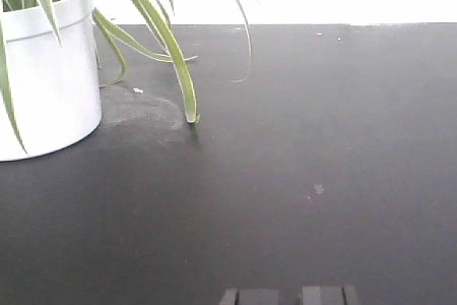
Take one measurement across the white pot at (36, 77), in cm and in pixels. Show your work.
True span ≈ 12.7 cm
Endpoints: (31, 8), (42, 153)
Apparent span = sqrt((42 - 31)^2 + (153 - 8)^2) = 145 px
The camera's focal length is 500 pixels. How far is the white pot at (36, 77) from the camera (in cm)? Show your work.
Depth = focal length * true span / apparent span = 500 * 12.7 / 145 = 43.8 cm
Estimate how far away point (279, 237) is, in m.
0.36
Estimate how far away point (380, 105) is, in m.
0.54
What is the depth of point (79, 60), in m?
0.45
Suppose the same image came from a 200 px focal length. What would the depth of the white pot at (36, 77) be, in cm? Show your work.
Depth = focal length * true span / apparent span = 200 * 12.7 / 145 = 17.5 cm
